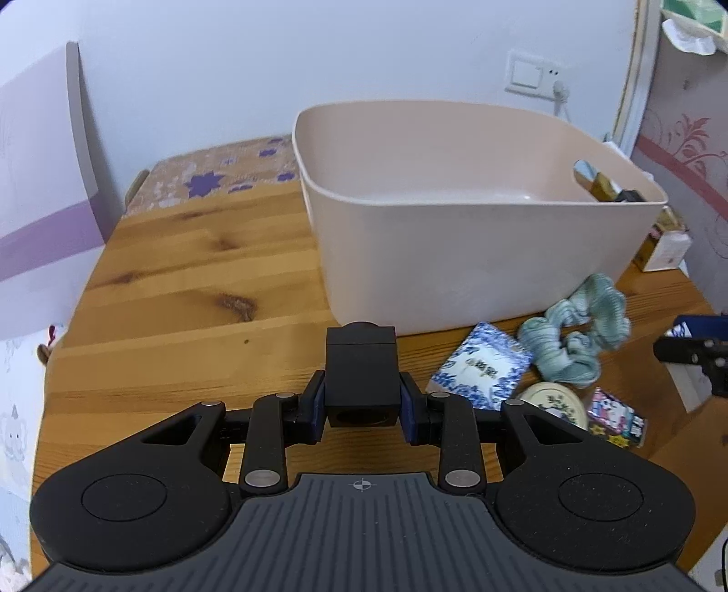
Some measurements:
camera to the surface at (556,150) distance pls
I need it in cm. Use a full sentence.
The surface at (556,150) appears at a camera distance of 32.1 centimetres.
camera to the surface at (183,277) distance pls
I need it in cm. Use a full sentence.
The surface at (183,277) appears at a camera distance of 28.8 centimetres.
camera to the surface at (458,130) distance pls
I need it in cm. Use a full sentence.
The surface at (458,130) appears at a camera distance of 31.9 centimetres.
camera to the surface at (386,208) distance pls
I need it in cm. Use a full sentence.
The surface at (386,208) appears at a camera distance of 14.7 centimetres.
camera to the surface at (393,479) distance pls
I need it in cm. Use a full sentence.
The surface at (393,479) appears at a camera distance of 6.1 centimetres.
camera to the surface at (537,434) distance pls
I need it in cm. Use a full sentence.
The surface at (537,434) appears at a camera distance of 8.3 centimetres.
